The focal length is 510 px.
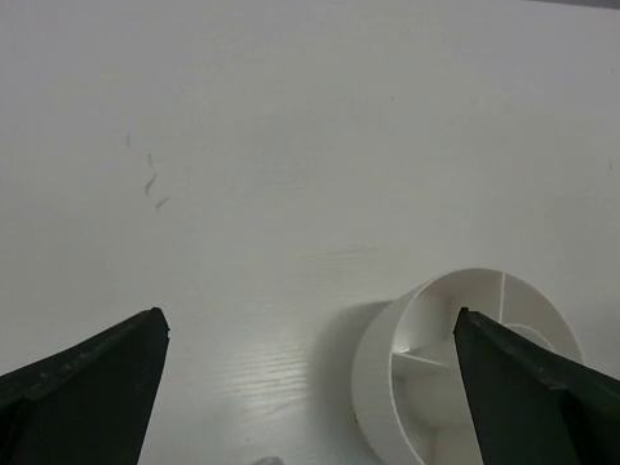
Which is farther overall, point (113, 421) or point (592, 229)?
point (592, 229)

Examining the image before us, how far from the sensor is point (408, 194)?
0.451 m

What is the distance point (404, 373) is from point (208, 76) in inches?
11.39

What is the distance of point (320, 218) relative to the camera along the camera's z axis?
42.0 cm

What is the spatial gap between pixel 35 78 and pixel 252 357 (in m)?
0.267

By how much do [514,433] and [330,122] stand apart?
38.2 cm

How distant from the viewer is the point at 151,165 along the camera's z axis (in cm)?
39.7

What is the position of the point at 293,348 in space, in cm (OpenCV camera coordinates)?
(-1.2, 8.7, 37.7)

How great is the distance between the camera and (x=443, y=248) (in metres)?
0.442

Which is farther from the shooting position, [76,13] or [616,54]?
[616,54]

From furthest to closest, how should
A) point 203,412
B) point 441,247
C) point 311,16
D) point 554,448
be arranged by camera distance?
point 311,16, point 441,247, point 203,412, point 554,448

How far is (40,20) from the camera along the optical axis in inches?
16.30

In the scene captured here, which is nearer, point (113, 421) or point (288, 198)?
point (113, 421)

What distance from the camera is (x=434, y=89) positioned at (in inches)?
19.70

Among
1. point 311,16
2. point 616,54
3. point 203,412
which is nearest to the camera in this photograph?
point 203,412

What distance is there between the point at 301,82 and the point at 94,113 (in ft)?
0.572

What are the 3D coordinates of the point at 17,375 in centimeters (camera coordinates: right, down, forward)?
(-5.6, 2.7, 9.7)

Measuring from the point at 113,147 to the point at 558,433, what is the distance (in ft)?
1.246

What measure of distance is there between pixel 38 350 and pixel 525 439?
1.072 ft

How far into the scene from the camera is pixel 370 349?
0.335 m

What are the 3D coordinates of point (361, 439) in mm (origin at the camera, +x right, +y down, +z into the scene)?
(38, 154, 367)

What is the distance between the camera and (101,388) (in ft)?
0.357

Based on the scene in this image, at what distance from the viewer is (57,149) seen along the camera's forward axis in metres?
0.382
